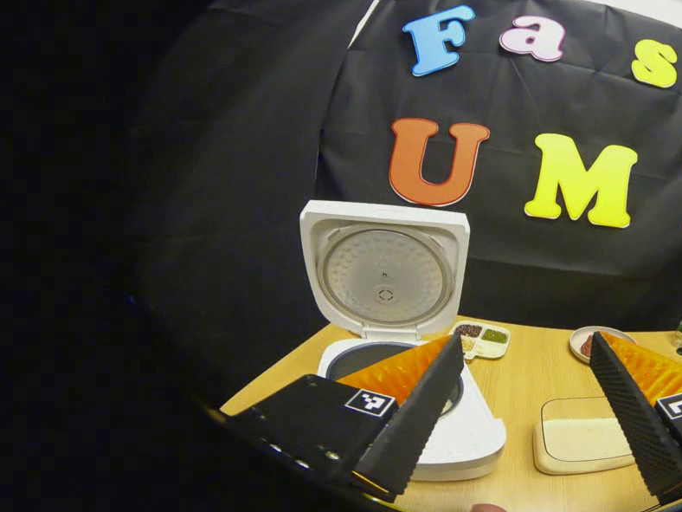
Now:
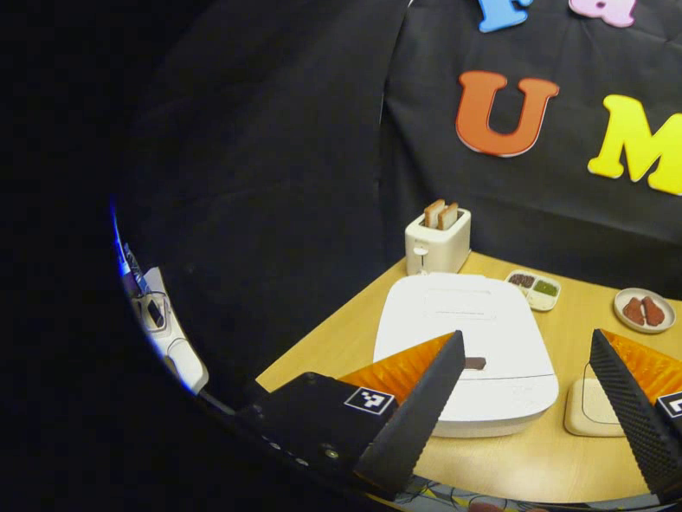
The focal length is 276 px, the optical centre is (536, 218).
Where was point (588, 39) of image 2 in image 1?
[517, 77]
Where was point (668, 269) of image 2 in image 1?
[621, 304]
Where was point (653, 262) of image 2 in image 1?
[604, 299]
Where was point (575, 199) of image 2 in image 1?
[515, 245]
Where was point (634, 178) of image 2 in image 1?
[573, 216]
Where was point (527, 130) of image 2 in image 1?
[460, 177]
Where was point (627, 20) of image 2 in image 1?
[556, 54]
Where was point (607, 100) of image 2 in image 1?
[538, 139]
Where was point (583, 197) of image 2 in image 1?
[523, 242]
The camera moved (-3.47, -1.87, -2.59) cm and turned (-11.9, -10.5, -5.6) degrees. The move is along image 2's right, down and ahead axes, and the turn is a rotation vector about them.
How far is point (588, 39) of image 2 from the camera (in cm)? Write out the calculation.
In image 1: (517, 77)
Lens distortion: too large to triangulate
Estimated depth ≈ 67.3 cm
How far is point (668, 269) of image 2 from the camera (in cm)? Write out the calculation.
In image 1: (621, 304)
Lens distortion: too large to triangulate
Estimated depth ≈ 84.4 cm
